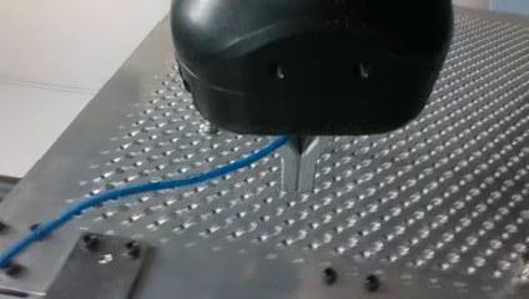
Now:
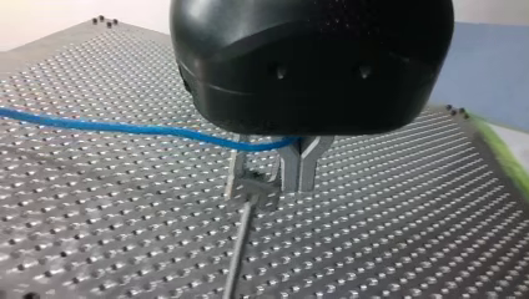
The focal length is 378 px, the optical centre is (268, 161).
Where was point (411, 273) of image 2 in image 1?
out of view
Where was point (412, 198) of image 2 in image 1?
out of view
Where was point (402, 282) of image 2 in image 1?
out of view
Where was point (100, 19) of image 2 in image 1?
out of view
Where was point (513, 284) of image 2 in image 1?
out of view
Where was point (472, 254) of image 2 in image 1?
out of view
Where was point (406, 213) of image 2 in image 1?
out of view
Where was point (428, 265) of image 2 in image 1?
out of view
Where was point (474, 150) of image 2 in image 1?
out of view
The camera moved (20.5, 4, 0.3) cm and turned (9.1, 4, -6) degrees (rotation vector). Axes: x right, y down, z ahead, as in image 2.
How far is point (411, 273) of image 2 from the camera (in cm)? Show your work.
In image 1: out of view, so can't triangulate
Depth by eye ≈ 36.1 cm
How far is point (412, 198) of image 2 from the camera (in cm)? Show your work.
In image 1: out of view, so can't triangulate
Depth by eye ≈ 47.5 cm
